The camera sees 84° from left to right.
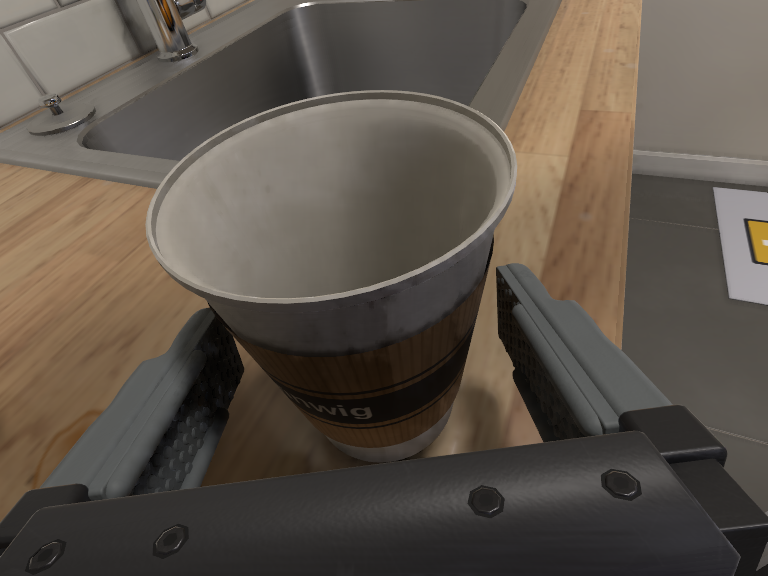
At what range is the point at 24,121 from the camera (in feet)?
1.521

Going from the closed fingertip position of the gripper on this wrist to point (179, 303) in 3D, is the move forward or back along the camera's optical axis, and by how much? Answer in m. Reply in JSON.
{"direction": "forward", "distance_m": 0.089}

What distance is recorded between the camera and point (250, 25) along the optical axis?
0.629 meters

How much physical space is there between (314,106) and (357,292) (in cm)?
8.8

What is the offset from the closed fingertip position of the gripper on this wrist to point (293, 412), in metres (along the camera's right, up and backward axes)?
(-0.032, -0.043, -0.033)

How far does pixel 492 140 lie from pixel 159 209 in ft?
0.284

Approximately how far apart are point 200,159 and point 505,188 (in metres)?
0.086

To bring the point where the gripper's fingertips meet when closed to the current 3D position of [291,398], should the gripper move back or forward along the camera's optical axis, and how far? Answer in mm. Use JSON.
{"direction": "back", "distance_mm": 23}

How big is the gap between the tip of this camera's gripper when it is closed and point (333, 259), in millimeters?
33

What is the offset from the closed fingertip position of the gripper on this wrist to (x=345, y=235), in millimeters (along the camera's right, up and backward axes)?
(-8, 32, -14)

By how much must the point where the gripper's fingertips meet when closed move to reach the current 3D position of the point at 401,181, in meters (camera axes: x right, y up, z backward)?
(0.013, 0.049, 0.004)

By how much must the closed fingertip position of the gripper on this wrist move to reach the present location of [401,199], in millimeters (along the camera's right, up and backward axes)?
(13, 44, -1)

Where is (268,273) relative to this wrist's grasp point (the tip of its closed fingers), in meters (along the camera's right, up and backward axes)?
(-0.034, 0.017, 0.001)

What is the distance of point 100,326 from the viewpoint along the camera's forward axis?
0.237 metres

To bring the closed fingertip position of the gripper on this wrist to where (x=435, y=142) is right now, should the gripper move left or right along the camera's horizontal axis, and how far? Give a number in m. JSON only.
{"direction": "right", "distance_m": 0.023}

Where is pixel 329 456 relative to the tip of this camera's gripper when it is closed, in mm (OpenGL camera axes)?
(-15, -56, -18)

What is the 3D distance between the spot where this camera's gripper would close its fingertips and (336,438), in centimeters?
4.2

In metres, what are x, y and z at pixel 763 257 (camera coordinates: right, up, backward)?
(1.226, 0.098, -1.374)

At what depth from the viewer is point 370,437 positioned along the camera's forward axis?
0.139 metres

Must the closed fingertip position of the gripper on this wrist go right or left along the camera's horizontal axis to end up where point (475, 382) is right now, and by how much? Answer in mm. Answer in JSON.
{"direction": "right", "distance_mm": 47}
